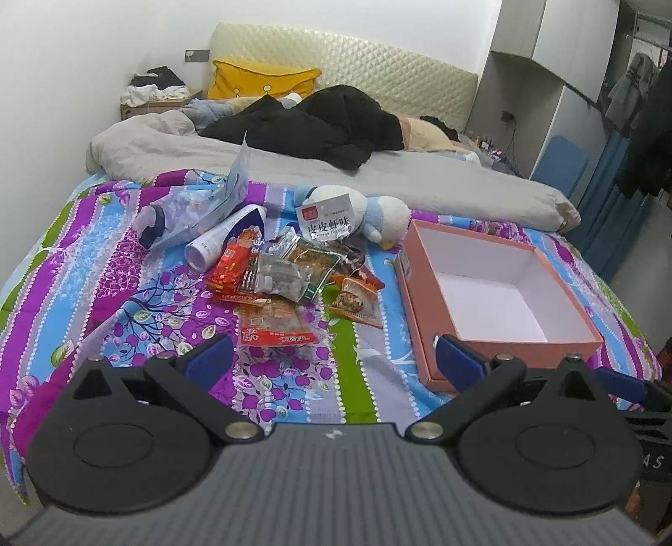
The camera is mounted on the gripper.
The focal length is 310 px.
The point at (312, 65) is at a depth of 66 inches.
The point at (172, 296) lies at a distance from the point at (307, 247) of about 10 inches.
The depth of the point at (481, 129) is 81 inches.
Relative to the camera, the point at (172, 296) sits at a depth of 18 inches.
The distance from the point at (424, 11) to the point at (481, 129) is 39 inches.
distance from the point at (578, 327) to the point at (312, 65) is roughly 76 inches
